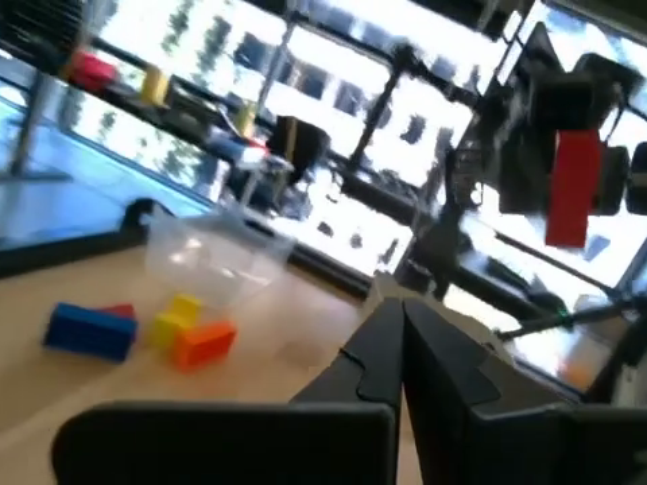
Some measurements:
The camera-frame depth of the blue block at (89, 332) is thirty-six centimetres.
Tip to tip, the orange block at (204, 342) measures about seven centimetres.
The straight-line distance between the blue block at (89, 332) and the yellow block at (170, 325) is seven centimetres.
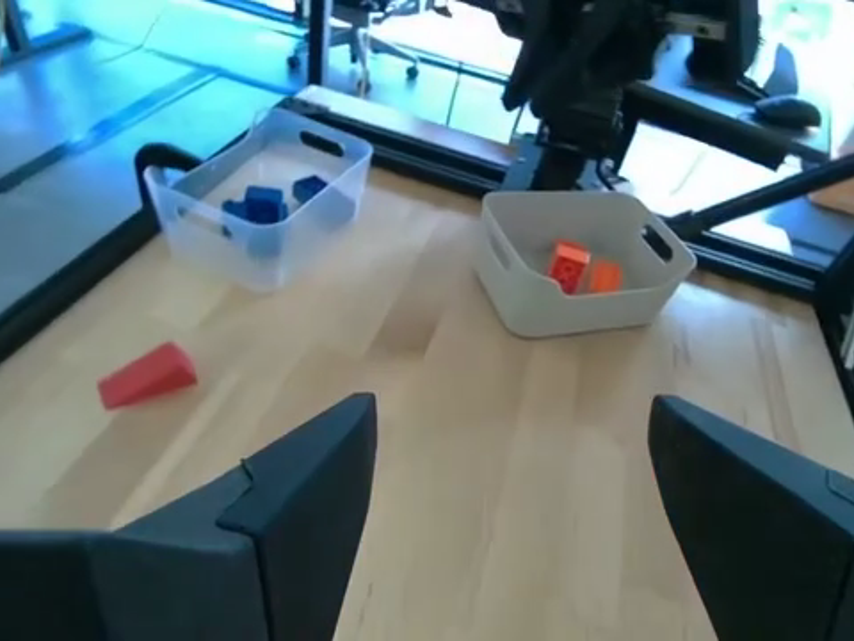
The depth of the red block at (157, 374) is forty-four centimetres.
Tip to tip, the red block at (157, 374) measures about seven centimetres.
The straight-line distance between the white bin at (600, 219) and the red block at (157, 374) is forty-eight centimetres.
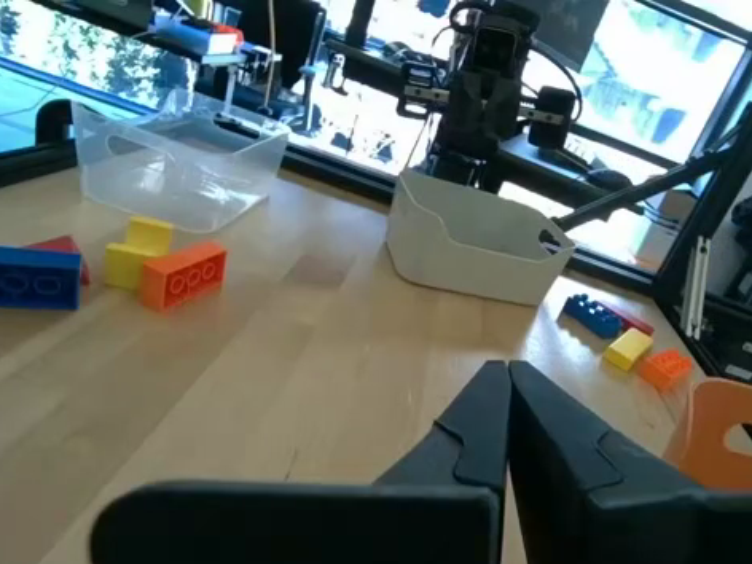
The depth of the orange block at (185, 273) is thirty-eight centimetres.
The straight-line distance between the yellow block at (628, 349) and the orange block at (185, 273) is forty-three centimetres.
